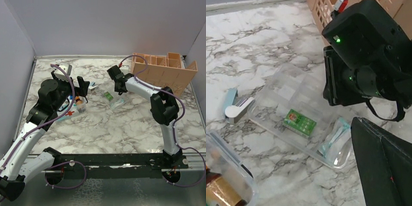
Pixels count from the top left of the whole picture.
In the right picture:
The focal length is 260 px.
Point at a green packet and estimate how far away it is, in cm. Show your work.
Position in the image: (300, 122)
Endpoints: (286, 116), (312, 130)
Span in the image = √((312 − 286)² + (130 − 116)²) = 30 px
Actual span ≈ 5.5 cm
Distance from the camera = focal length × actual span ÷ span in the image = 260 × 5.5 ÷ 30 = 47.7 cm
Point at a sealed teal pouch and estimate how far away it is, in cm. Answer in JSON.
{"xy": [335, 140], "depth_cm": 48.9}
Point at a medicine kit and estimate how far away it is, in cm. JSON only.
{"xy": [228, 175], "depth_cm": 39.3}
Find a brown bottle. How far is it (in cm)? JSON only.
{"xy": [221, 195], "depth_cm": 37.4}
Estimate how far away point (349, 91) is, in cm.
41.1
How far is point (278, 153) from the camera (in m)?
0.47
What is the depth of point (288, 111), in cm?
52.1
